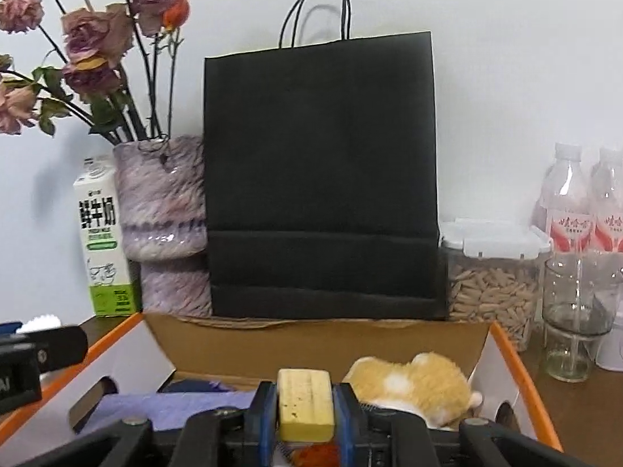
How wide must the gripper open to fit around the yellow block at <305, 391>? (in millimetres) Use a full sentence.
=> The yellow block at <305, 391> is approximately 15 mm in width.
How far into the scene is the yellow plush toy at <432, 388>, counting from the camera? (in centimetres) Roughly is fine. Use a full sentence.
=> The depth of the yellow plush toy at <432, 388> is 29 cm.
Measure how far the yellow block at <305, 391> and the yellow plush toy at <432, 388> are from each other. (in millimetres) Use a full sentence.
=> The actual distance between the yellow block at <305, 391> and the yellow plush toy at <432, 388> is close to 201 mm.
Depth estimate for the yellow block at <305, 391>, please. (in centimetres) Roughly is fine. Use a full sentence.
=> The depth of the yellow block at <305, 391> is 12 cm.
